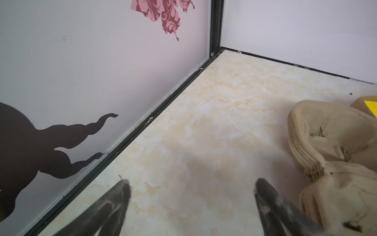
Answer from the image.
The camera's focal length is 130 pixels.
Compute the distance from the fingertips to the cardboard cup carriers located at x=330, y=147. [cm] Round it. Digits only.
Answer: 23
